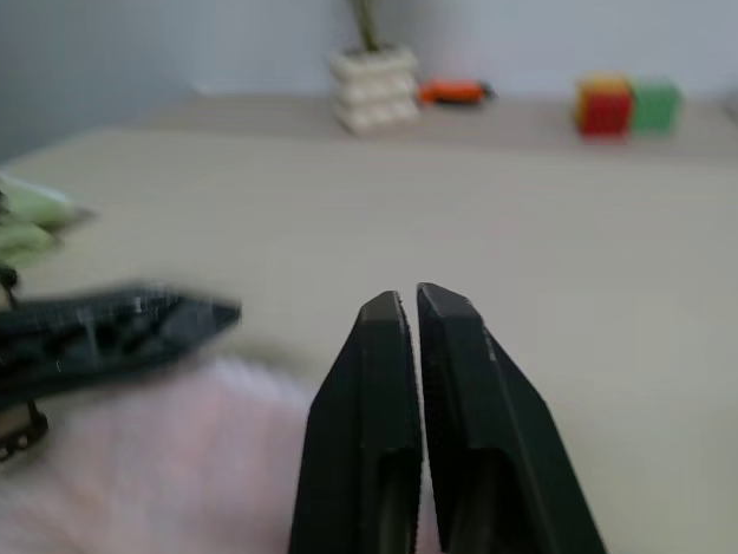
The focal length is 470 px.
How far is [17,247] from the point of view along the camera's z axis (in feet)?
1.133

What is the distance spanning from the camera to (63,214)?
0.379m

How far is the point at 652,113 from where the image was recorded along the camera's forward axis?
16.94 inches

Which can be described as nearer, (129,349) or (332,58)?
(129,349)

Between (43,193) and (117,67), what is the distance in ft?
1.905

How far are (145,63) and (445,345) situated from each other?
3.019 ft

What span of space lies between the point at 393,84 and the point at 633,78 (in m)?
0.270

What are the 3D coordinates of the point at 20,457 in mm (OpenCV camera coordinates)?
(-128, 67, 168)

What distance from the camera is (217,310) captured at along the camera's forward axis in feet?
0.559

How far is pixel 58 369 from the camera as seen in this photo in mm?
152

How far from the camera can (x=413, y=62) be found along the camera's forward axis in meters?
0.511

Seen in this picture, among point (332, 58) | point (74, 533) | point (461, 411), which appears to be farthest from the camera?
point (332, 58)

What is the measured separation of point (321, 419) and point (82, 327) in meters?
0.130

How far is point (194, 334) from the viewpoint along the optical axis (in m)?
0.167

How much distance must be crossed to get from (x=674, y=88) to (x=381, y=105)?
0.920ft

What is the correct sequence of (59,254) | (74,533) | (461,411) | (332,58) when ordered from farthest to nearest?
(332,58) > (59,254) > (74,533) > (461,411)

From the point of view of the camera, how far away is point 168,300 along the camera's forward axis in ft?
0.554

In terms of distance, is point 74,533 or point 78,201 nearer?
point 74,533

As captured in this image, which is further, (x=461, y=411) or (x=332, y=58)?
(x=332, y=58)

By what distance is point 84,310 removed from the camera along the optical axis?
159 mm

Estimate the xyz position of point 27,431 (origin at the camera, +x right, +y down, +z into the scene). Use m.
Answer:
(-0.126, 0.057, 0.168)

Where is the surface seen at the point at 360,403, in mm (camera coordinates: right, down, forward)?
(-1, 17, 64)
